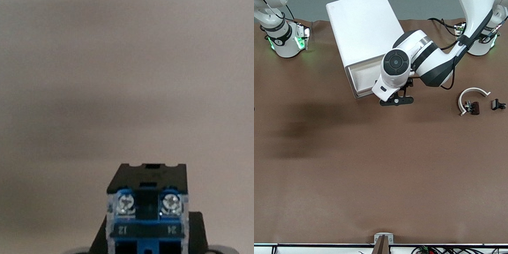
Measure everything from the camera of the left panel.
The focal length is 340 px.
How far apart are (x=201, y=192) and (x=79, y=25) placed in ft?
0.754

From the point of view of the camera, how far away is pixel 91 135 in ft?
1.255

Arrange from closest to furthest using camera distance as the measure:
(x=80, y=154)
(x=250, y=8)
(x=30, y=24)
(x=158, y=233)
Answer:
(x=158, y=233) → (x=250, y=8) → (x=30, y=24) → (x=80, y=154)

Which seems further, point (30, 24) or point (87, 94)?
point (87, 94)

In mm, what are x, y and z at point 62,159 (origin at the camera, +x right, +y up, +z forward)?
(-71, -35, 399)

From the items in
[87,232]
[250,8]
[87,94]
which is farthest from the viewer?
[87,232]

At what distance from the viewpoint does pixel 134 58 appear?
1.116 feet

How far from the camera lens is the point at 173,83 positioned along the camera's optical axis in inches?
13.63

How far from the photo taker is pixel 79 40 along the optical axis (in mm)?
339

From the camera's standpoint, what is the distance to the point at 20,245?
0.460 m

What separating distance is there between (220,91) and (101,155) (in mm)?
150

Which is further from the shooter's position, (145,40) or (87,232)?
(87,232)

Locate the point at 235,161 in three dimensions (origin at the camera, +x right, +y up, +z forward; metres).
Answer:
(0.124, -0.040, 0.377)

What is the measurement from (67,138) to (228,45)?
199 mm

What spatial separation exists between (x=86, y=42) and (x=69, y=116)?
8.4 cm

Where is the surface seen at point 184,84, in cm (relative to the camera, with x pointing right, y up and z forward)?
(6.0, 4.3, 34.6)

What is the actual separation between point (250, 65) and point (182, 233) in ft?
0.827

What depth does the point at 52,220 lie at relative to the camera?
43.8cm

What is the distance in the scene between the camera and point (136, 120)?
0.369 meters

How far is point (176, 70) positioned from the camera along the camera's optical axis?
34.0 cm

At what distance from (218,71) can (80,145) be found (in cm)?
17.0

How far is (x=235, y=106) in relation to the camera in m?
0.349

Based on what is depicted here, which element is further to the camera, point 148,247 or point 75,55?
point 75,55
